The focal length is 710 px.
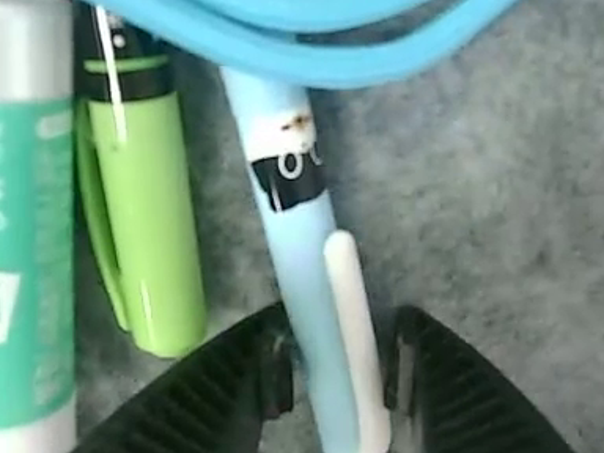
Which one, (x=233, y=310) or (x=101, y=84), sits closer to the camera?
(x=101, y=84)

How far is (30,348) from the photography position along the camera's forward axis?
0.346 ft

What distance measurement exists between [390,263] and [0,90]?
0.06 m

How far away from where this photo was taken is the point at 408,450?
0.13 meters

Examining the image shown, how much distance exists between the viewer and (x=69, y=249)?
0.11m

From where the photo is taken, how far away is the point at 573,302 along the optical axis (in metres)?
0.12

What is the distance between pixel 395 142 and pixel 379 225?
0.01 metres

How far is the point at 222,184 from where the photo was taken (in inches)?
4.52

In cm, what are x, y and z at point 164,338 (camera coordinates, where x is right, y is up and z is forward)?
(-2.1, -1.7, 11.2)

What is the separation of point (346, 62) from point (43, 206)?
1.81 inches

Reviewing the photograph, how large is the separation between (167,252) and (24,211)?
0.81 inches

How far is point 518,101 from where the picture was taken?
0.11 meters

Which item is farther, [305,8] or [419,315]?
[419,315]

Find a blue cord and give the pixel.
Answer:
[307,27]

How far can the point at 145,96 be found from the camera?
99mm

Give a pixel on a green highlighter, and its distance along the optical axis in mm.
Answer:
[134,233], 106 mm

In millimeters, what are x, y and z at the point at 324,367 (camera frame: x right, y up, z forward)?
(4, -23, 116)

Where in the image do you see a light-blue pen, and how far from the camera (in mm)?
[301, 200], 106 mm

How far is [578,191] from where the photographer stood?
0.11m
